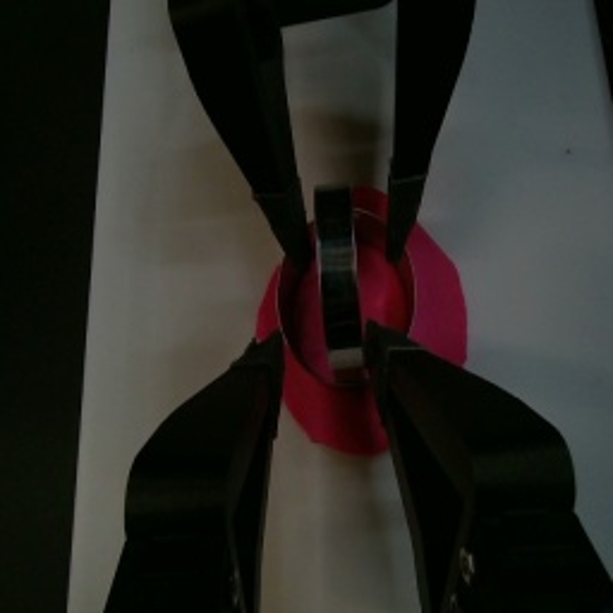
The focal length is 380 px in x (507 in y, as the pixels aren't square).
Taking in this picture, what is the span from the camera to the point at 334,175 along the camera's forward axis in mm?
181

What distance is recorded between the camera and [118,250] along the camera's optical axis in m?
0.19

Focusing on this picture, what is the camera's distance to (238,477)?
0.08 meters

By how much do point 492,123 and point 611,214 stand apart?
5.7 cm

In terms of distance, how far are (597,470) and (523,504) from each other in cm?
10.6

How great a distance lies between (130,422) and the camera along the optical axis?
176mm

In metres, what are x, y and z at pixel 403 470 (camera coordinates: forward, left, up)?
(0.112, -0.030, -0.037)

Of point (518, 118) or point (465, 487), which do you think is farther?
point (518, 118)

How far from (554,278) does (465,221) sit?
0.04 metres

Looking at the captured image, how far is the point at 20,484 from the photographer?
175 mm

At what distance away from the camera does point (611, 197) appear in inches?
6.24

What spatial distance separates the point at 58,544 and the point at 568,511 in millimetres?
197

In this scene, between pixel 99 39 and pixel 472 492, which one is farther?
pixel 99 39

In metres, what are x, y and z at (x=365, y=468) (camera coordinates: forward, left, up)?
(0.157, -0.026, -0.051)

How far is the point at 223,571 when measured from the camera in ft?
0.22

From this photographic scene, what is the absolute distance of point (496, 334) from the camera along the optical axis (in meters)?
0.16

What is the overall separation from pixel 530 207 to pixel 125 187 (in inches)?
7.65

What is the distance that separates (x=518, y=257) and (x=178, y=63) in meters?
0.18

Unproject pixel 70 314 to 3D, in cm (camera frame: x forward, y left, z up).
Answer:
(18.6, 11.7, -0.3)

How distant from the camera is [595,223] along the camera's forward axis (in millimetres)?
158
